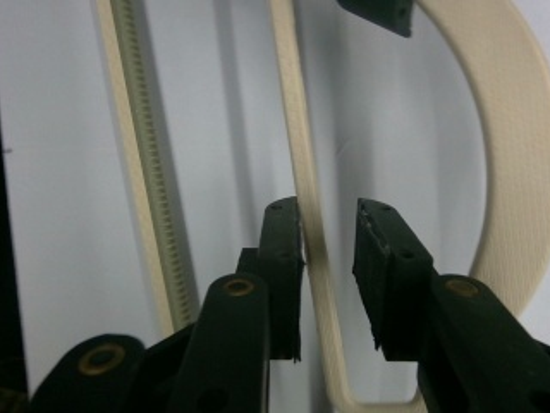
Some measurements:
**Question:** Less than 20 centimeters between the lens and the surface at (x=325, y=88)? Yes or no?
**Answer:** Yes.

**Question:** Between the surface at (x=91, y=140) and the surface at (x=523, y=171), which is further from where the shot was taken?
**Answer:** surface at (x=91, y=140)

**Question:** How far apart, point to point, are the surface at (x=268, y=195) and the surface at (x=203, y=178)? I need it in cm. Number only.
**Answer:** 2.4

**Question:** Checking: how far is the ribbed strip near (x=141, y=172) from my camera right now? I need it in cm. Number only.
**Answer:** 12.0

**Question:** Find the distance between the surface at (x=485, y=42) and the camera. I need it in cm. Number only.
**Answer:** 7.7

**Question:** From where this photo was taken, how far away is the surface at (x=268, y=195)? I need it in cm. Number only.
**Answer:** 13.7

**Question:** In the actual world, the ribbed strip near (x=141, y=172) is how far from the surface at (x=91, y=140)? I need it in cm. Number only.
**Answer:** 2.5

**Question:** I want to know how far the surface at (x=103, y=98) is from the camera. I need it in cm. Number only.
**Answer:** 12.9

